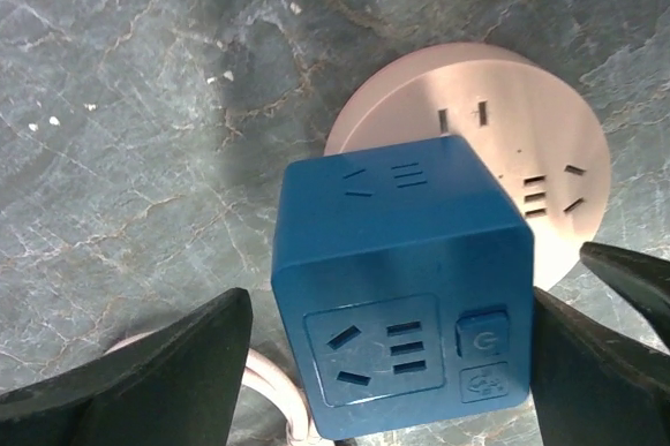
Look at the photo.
<question>After a pan to centre the white adapter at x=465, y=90 that goes twice as far as needed, on which side of centre does the white adapter end up, right or left? Answer in JSON.</question>
<answer>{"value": "left"}</answer>
<question>In a list sorted by decreasing x-coordinate, would an object exactly at the image centre come before or after the white adapter? Answer in JSON.</question>
<answer>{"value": "after"}</answer>
<question>If you scatter-plot the objects' pixel coordinates on matplotlib's default y-up axes without inverting them, which of the white adapter or the blue cube plug is plotted lower? Answer in JSON.</question>
<answer>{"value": "the white adapter"}</answer>
